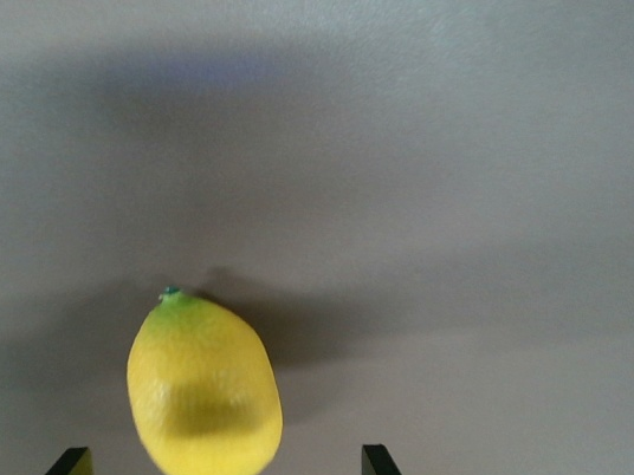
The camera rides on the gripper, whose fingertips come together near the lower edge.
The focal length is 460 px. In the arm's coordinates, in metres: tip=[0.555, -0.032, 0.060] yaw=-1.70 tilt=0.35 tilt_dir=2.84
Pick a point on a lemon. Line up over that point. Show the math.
Lemon: at (204, 396)
Spot straight below the gripper: (233, 416)
Gap right in the image ≈ -0.011 m
Gap up in the image ≈ 0.009 m
Image right, in the arm's axes = (cos(yaw), sin(yaw)) = (cos(-1.70), sin(-1.70)) = (-0.129, -0.992)
Image up, in the arm's axes = (-sin(yaw), cos(yaw)) = (0.992, -0.129)
Move = gap right × image right + gap up × image up = -0.011 × (-0.129, -0.992) + 0.009 × (0.992, -0.129) = (0.010, 0.010) m
Target = tip + move = (0.555, -0.032) + (0.010, 0.010) = (0.565, -0.022) m
Distance to move = √(0.010² + 0.010²) = 0.014 m
Already lined up (within 0.02 m)? 0.014 < 0.02, so yes
